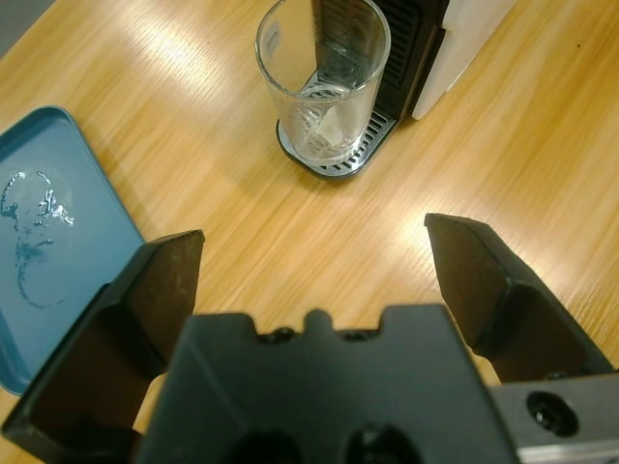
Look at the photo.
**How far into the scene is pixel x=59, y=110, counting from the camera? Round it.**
Close to 0.27 metres.

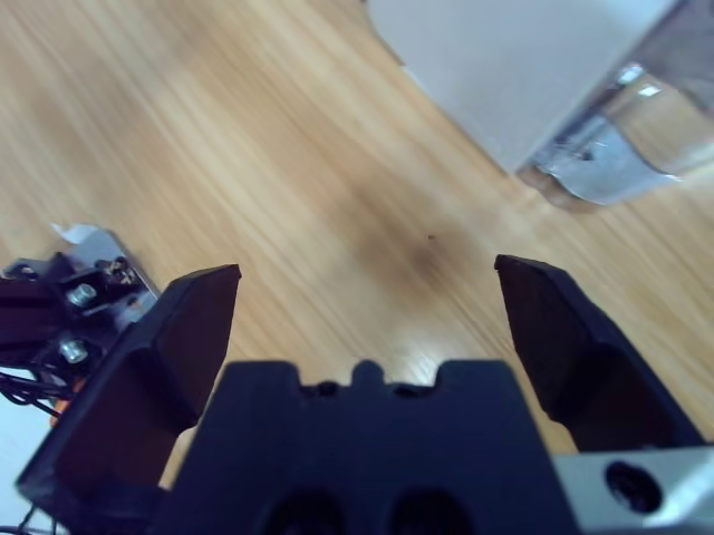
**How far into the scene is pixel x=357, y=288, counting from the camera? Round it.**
Close to 0.26 metres.

